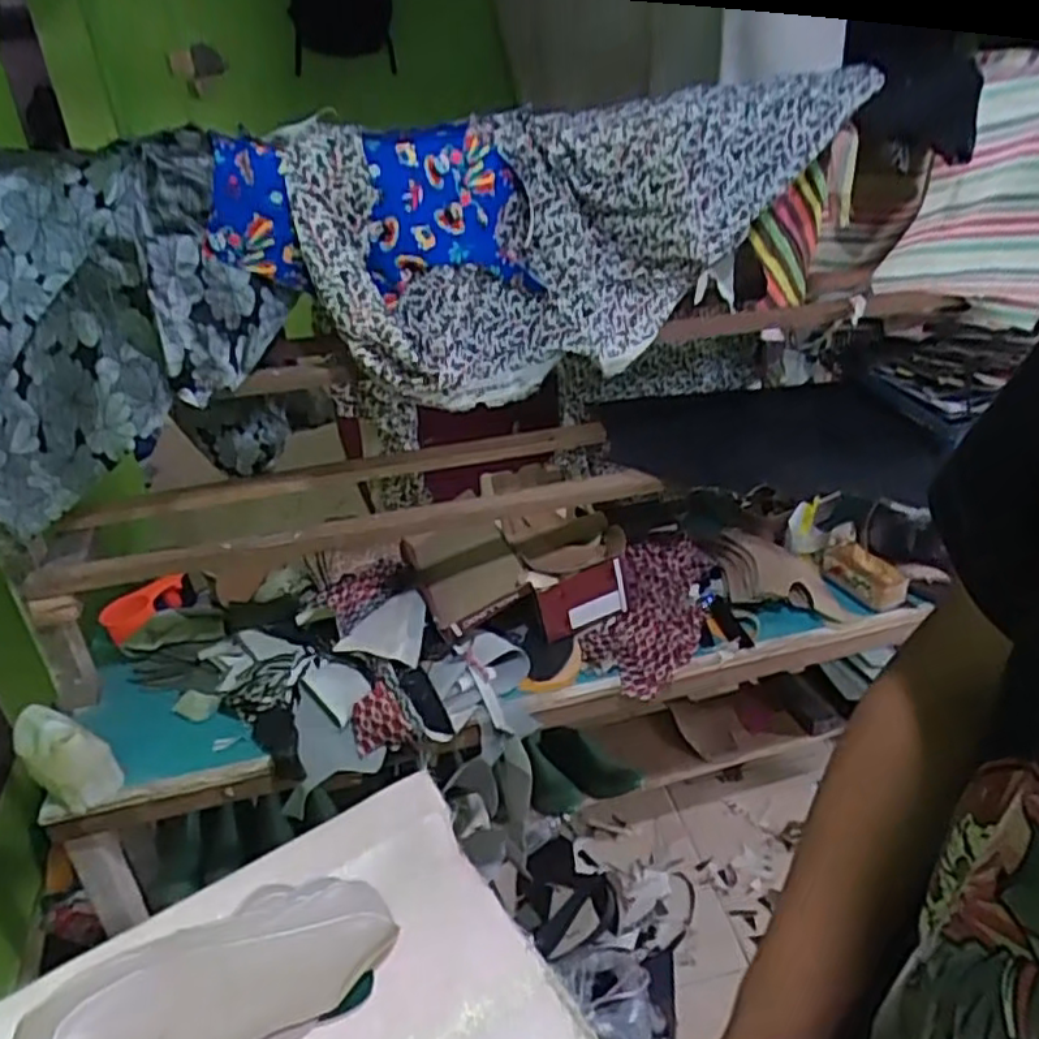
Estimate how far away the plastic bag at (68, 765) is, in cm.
99.5
